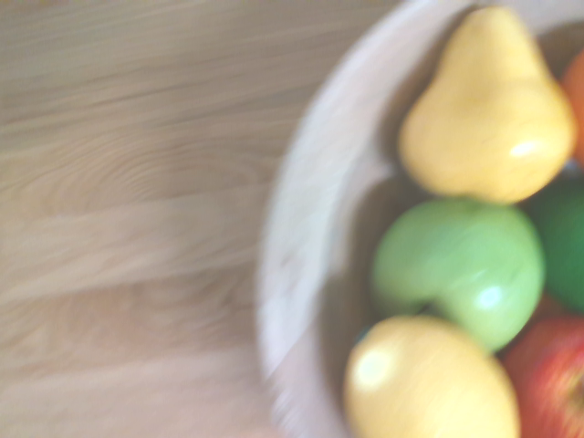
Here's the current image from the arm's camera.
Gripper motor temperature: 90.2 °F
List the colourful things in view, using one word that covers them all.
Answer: Fruit
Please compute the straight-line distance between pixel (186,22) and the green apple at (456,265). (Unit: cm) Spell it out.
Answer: Twenty-five centimetres
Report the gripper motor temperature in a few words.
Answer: 90.2 °F
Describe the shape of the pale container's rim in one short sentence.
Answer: The rim is curved, like part of a circle.
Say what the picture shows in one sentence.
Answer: A blurry view from above shows a pale bowl of colourful fruit, including a yellow pear and a green apple, on a wooden surface.
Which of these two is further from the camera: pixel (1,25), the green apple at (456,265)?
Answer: Pixel (1,25)
